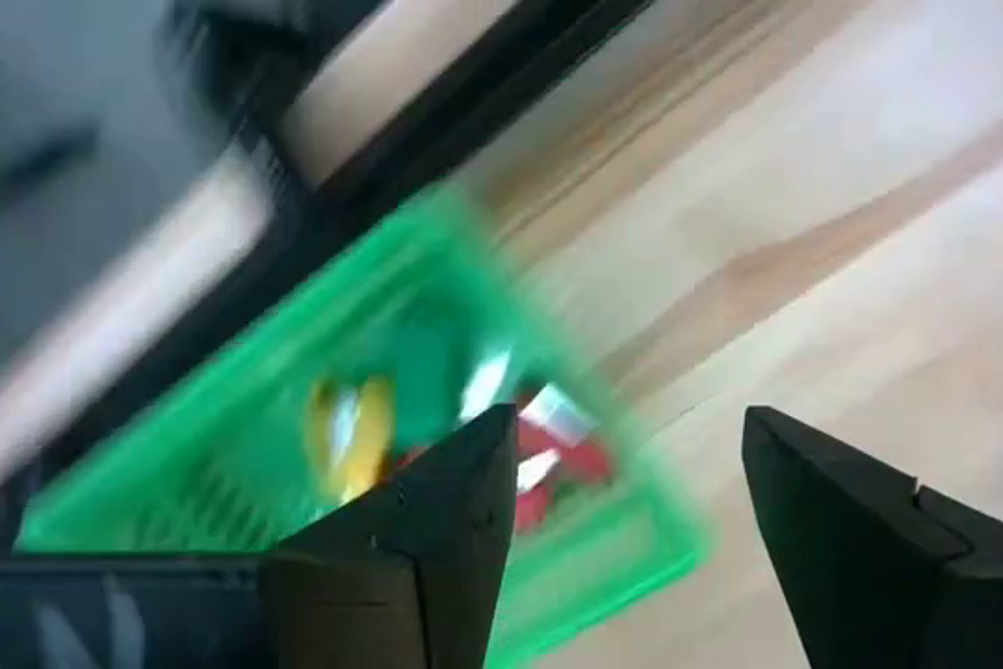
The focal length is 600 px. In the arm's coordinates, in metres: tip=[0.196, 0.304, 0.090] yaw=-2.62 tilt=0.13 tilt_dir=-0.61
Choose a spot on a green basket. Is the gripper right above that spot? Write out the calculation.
Green basket: pixel (197, 484)
Going straight down, the gripper lands at: (628, 340)
Gap right in the picture ≈ -0.141 m
Gap up in the picture ≈ -0.046 m
Picture right, in the arm's axes = (cos(yaw), sin(yaw)) = (cos(-2.62), sin(-2.62)) = (-0.867, -0.498)
Picture up, in the arm's axes = (-sin(yaw), cos(yaw)) = (0.498, -0.867)
Move = gap right × picture right + gap up × picture up = -0.141 × (-0.867, -0.498) + (-0.046) × (0.498, -0.867) = (0.099, 0.110) m
Target = tip + move = (0.196, 0.304) + (0.099, 0.110) = (0.295, 0.414) m
Distance to move = √(0.099² + 0.110²) = 0.148 m
Lined up (within 0.02 m)? 0.148 ≥ 0.02, so no
